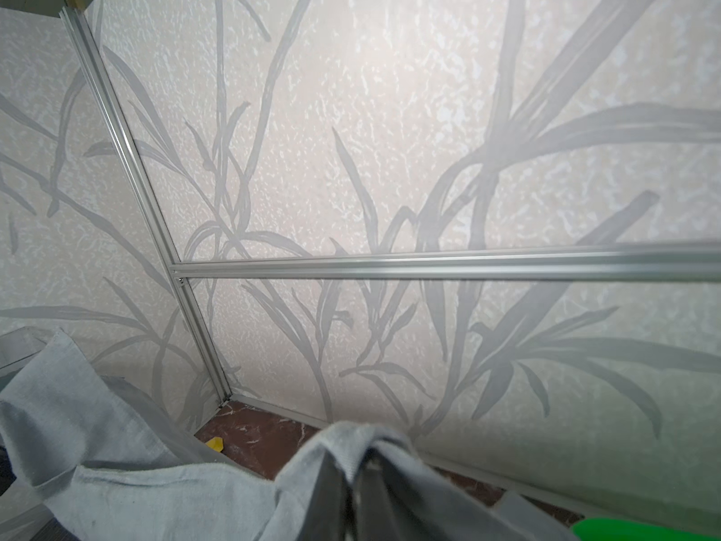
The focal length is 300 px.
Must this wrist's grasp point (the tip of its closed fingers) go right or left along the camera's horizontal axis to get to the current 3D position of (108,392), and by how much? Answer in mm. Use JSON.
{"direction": "left", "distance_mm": 252}

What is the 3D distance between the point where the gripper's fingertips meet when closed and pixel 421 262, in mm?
384

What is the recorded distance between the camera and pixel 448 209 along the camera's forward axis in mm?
446

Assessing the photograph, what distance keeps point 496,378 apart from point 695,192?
1.062ft

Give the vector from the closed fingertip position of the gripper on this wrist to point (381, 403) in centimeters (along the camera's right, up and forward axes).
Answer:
(4.9, -21.4, 55.5)

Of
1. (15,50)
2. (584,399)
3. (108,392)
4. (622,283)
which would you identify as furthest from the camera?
(15,50)

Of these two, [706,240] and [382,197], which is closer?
[706,240]

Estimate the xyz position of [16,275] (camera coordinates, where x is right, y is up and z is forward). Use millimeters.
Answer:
(-669, -9, 555)

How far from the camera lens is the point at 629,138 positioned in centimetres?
33.6

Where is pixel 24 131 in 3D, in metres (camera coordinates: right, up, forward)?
(-0.662, 0.256, 0.566)

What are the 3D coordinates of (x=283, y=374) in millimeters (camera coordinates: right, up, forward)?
(-203, -252, 776)

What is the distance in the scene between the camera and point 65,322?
61.8 centimetres

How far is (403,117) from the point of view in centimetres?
42.7

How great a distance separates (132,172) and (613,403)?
3.368ft

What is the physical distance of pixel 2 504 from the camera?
20.99 inches

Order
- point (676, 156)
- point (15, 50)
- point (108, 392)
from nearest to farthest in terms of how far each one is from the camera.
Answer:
1. point (108, 392)
2. point (676, 156)
3. point (15, 50)

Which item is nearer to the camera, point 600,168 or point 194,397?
point 600,168

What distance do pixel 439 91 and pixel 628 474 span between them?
577mm

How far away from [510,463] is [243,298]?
25.19 inches

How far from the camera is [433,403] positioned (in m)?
0.587

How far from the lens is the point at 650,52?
30.8cm

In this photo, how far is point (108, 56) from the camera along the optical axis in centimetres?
63.9

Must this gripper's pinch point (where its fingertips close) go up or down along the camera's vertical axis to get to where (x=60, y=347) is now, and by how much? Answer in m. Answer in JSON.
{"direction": "down", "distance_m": 0.024}

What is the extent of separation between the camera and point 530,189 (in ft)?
1.285

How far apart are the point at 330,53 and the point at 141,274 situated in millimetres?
669

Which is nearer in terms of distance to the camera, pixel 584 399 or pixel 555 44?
pixel 555 44

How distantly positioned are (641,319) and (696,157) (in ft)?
0.579
